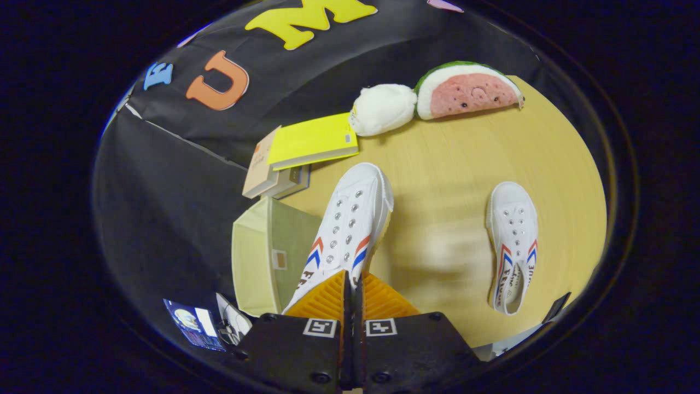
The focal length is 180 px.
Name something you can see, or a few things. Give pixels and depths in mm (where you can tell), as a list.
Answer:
- light wooden tabletop [437,164]: 336 mm
- watermelon-slice plush [467,90]: 236 mm
- matching white canvas shoe [512,243]
- pale cream fabric storage box [268,257]: 252 mm
- white plush ball [383,108]: 340 mm

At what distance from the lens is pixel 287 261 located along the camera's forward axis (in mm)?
283

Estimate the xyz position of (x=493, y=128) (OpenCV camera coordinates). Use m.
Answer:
(0.321, -0.192, 0.278)

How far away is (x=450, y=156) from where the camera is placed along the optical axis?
12.74 inches

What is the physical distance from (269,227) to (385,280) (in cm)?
24.5

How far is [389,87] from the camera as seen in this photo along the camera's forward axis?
0.338 metres

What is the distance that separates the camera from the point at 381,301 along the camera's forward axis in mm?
91

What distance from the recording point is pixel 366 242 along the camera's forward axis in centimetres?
13.2

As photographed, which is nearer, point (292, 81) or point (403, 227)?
point (403, 227)

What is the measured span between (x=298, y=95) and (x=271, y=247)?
55.9 cm

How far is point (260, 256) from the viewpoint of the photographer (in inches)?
15.63

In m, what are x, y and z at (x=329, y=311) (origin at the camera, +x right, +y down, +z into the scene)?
(-0.015, 0.072, 0.080)

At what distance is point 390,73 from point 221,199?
3.338ft

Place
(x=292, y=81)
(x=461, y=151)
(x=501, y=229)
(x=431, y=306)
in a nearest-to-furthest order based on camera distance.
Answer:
(x=501, y=229)
(x=431, y=306)
(x=461, y=151)
(x=292, y=81)

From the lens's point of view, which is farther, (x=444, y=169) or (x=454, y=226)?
(x=444, y=169)

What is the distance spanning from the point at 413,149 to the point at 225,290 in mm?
1279

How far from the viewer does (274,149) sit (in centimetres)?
46.4

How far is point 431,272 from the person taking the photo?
26.7cm
